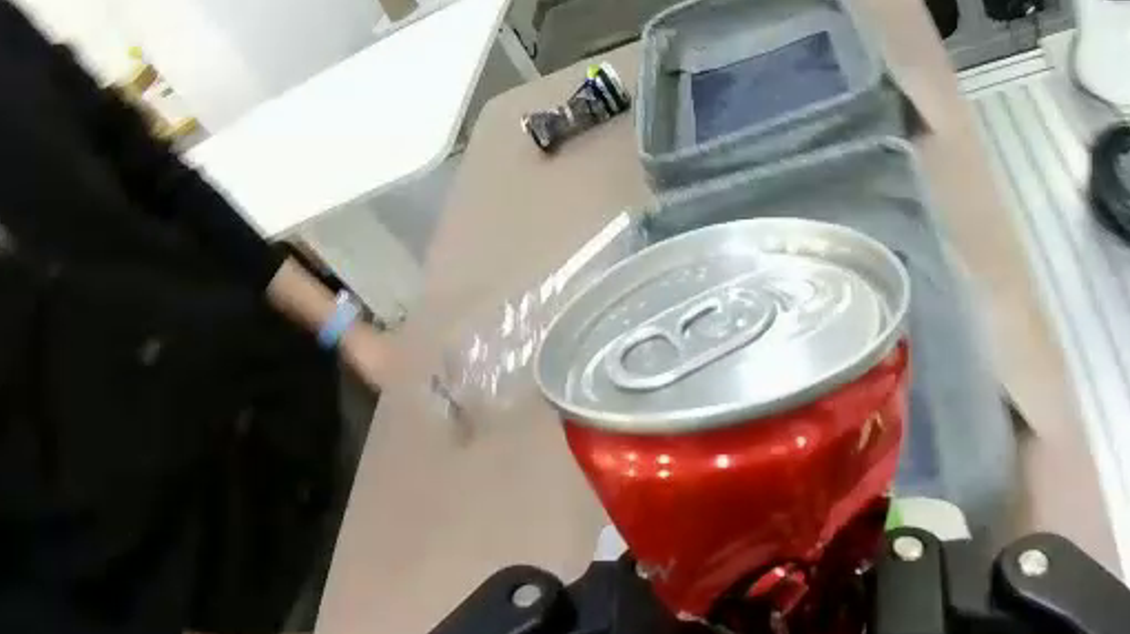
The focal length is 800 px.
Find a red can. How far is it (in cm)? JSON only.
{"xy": [723, 380], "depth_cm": 9.2}
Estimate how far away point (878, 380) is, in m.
0.092
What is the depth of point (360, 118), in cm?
130.3
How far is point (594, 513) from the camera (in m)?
0.551
